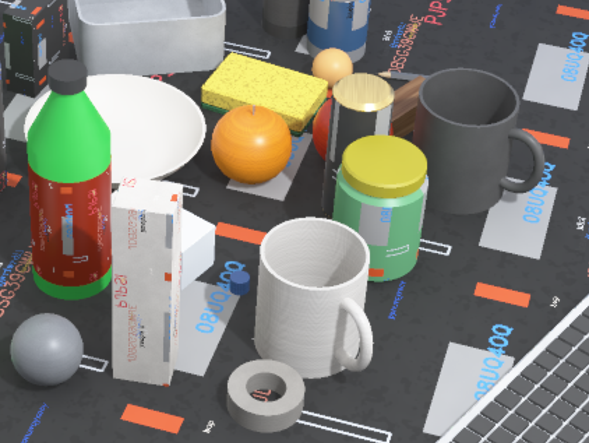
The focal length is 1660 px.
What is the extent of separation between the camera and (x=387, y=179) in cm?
136.1

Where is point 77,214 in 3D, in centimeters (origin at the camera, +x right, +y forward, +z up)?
(-17.4, 132.6, 0.6)

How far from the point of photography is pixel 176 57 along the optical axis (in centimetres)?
163.2

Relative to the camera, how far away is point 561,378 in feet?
4.365

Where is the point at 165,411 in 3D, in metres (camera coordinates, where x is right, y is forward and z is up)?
(-0.101, 1.295, -0.148)

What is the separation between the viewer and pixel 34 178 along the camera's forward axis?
4.319ft

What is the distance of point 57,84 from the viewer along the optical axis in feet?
4.154

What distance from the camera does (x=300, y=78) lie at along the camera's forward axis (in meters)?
1.606

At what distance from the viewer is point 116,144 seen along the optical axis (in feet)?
5.062

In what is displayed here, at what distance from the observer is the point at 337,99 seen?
140.4 cm

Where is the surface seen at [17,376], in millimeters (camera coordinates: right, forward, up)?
(-220, 1313, -123)

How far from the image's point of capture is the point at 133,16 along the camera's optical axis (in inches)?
67.38

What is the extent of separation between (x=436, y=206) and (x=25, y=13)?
1.388 ft
